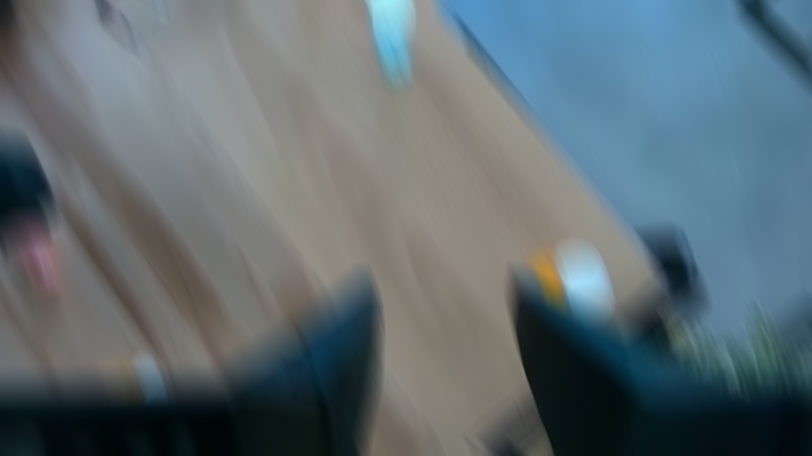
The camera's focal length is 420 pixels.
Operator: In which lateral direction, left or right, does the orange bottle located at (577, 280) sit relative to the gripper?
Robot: right
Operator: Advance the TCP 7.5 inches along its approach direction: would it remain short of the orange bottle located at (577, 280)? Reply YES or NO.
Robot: NO.
